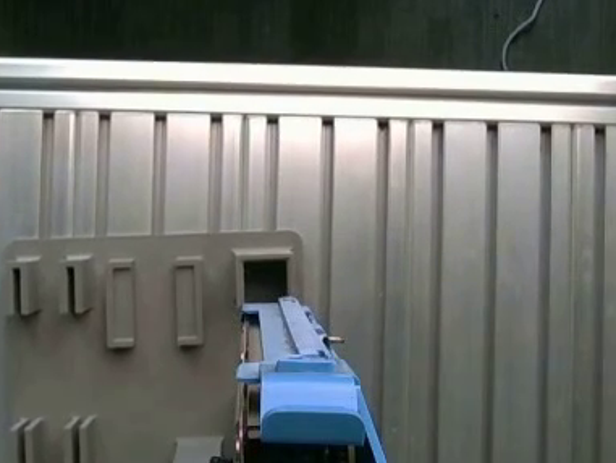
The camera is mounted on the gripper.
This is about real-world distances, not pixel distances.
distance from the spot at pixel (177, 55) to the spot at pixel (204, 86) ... 0.9 meters
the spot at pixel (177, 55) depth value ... 1.3 meters
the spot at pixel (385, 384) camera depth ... 0.5 meters
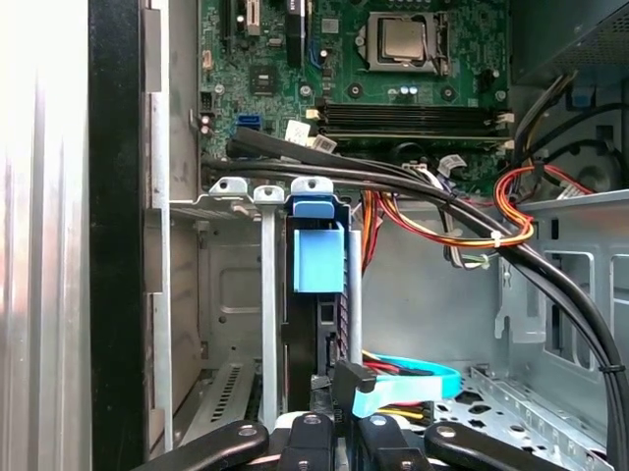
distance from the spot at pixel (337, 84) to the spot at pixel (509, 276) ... 0.2 meters
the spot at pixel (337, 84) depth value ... 0.3 meters
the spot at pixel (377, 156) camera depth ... 0.3 meters
